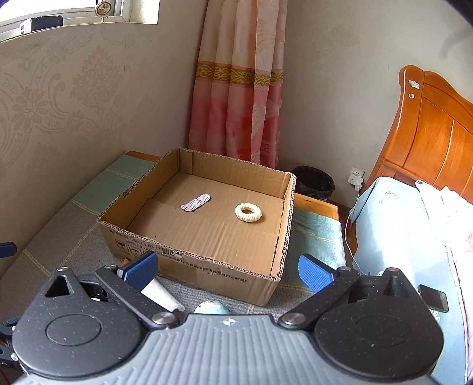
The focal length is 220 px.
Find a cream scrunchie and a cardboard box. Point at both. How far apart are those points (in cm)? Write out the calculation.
Cream scrunchie: pixel (255, 215), depth ~ 37.9 cm
Cardboard box: pixel (206, 249), depth ~ 32.6 cm
Offset across the image ~ 9.3 cm
Depth offset = 37.9 - 32.6 = 5.3 cm
Distance = sqrt(offset across the image**2 + depth offset**2) = sqrt(9.3**2 + 5.3**2) = 10.7 cm
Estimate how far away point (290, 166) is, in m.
1.265
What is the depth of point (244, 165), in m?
0.432
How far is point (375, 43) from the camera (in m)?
0.695
